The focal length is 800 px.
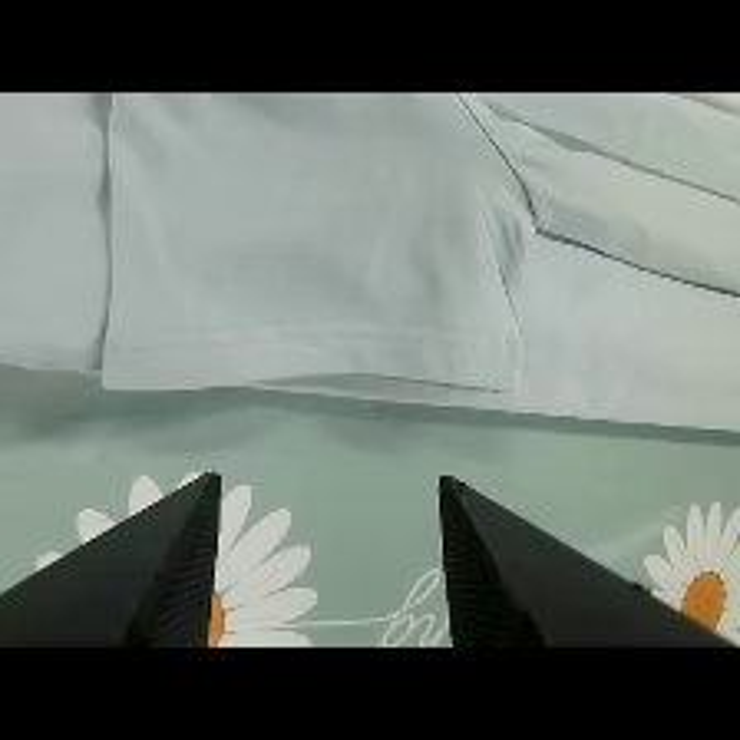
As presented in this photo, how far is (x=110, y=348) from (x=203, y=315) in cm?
3.7

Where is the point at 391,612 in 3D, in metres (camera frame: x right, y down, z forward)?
(0.021, 0.103, 0.356)

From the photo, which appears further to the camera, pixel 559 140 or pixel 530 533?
pixel 559 140

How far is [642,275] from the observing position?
16.39 inches

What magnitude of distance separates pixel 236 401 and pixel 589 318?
0.631 feet

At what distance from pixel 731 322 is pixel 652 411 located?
0.259 feet

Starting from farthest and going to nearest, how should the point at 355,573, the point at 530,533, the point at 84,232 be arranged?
the point at 355,573, the point at 84,232, the point at 530,533

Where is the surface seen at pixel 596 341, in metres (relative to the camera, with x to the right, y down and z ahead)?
(0.128, -0.021, 0.404)

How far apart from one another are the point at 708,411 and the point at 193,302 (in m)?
0.305

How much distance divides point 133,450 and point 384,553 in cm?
12.3

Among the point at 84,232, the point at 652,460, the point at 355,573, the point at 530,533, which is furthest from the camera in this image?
the point at 652,460

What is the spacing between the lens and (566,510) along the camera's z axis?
1.322 feet

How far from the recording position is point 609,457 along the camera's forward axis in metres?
0.415

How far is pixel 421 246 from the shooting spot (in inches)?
13.79

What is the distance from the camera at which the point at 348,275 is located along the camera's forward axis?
334 mm

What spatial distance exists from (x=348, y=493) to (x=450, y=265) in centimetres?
11.2

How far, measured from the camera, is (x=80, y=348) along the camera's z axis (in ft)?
0.933

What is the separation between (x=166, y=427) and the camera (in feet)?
0.988

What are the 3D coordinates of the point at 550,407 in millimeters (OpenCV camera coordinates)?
(101, 12, 392)

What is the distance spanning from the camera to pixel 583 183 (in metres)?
0.392

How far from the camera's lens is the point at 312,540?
1.096 ft

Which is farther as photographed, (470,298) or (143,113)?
(470,298)

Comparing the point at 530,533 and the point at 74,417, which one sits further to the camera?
the point at 74,417
